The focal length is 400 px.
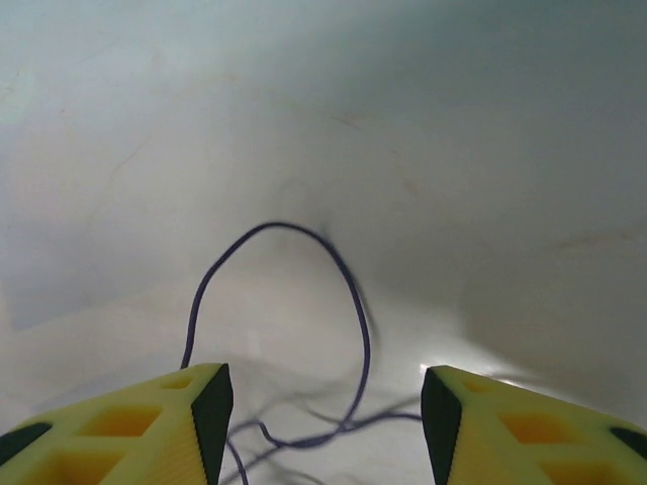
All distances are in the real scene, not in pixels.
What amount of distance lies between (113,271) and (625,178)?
19.4 cm

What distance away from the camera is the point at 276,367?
143 mm

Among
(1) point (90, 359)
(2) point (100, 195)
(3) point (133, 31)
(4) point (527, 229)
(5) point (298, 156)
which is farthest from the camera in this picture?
(1) point (90, 359)

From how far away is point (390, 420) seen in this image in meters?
0.122

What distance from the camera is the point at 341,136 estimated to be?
11.3 cm

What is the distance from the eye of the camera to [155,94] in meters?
0.149

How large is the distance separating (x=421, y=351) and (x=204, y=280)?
0.282ft

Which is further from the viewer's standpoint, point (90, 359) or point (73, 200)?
point (90, 359)

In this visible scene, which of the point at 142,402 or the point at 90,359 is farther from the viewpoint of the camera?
the point at 90,359

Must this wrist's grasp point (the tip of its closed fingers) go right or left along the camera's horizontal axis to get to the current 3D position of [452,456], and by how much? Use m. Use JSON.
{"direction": "right", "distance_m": 0.024}

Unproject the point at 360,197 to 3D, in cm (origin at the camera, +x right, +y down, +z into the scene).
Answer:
(1.1, -1.3, 11.4)

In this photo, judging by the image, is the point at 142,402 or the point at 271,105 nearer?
the point at 142,402

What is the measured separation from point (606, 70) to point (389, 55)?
4.8cm

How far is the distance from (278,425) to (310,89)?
0.119m

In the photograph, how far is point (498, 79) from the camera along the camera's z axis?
9.0 cm

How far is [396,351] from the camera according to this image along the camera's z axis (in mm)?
117

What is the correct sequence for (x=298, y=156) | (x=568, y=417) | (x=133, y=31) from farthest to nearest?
(x=133, y=31), (x=298, y=156), (x=568, y=417)

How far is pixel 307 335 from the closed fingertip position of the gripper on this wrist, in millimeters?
39

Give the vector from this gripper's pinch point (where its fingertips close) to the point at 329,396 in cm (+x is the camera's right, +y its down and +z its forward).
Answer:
(0.1, 1.8, 3.9)

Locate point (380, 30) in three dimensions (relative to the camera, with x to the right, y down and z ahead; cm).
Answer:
(1.5, -5.5, 10.2)

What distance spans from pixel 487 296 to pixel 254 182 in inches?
3.14

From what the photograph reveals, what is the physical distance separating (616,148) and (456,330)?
0.056 meters

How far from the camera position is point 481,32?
9.0 centimetres

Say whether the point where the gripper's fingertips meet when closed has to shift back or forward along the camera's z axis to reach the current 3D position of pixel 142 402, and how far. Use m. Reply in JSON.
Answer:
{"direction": "back", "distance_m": 0.022}

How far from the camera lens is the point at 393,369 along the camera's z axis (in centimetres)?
11.8

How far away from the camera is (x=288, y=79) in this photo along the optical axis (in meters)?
0.119

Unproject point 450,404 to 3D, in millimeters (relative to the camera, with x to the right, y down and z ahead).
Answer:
(25, 31, 76)
